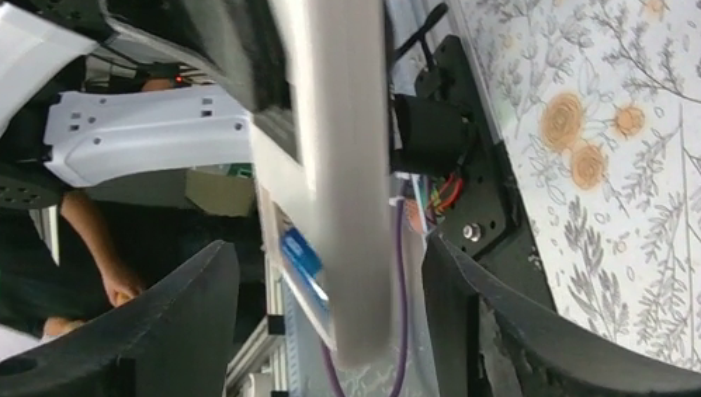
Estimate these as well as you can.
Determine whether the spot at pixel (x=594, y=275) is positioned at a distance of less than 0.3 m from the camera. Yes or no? no
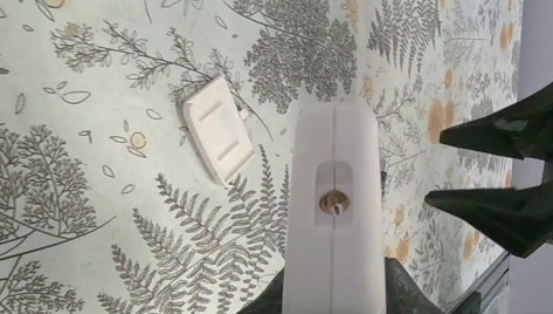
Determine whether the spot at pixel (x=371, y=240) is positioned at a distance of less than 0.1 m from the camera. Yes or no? yes
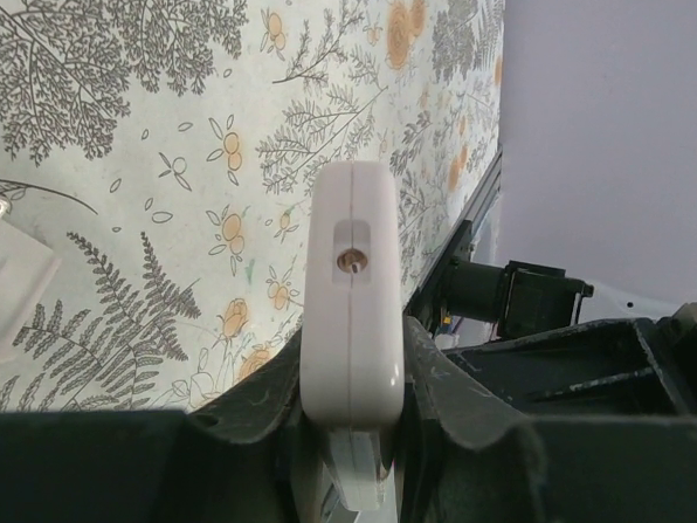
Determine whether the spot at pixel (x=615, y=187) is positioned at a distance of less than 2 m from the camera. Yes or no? yes
